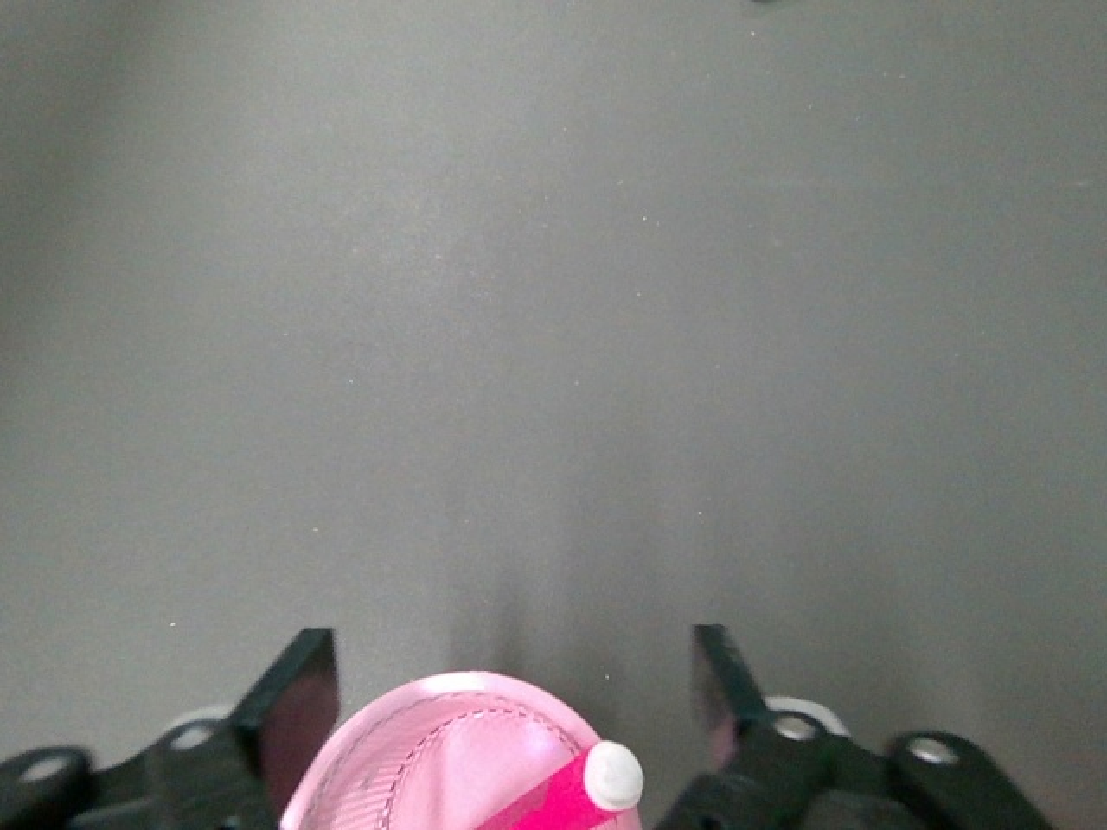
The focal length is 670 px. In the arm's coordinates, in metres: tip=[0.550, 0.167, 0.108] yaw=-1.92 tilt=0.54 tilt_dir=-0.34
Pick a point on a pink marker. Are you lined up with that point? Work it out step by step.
Pink marker: at (597, 785)
Spot straight below the gripper: (520, 680)
Offset right in the picture ≈ 0.019 m
Offset up in the picture ≈ -0.025 m
Picture right, in the arm's axes = (cos(yaw), sin(yaw)) = (cos(-1.92), sin(-1.92)) = (-0.342, -0.940)
Picture up, in the arm's axes = (-sin(yaw), cos(yaw)) = (0.940, -0.342)
Move = offset right * picture right + offset up * picture up = 0.019 * (-0.342, -0.940) + (-0.025) * (0.940, -0.342) = (-0.030, -0.009) m
New position = tip + move = (0.550, 0.167) + (-0.030, -0.009) = (0.520, 0.158) m
Distance to move = sqrt((-0.030)^2 + (-0.009)^2) = 0.031 m
Lined up (within 0.02 m)? 0.031 >= 0.02, so no
